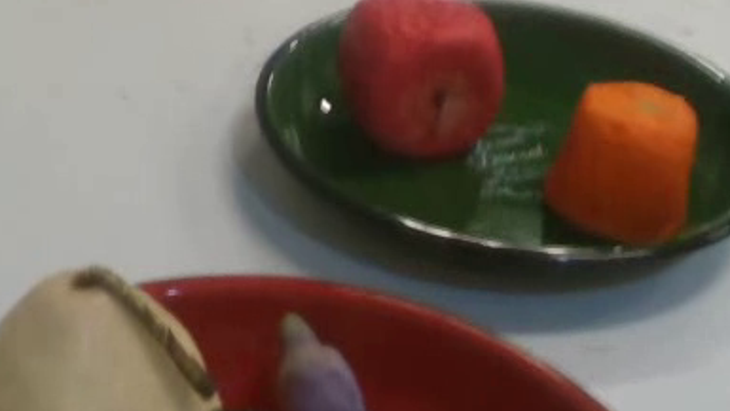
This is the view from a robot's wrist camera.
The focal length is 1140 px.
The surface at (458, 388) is 22 millimeters above the table.
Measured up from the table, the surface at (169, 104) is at 0 millimeters.
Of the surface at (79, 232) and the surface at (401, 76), the surface at (79, 232) is lower.
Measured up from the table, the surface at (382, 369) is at 18 millimeters.
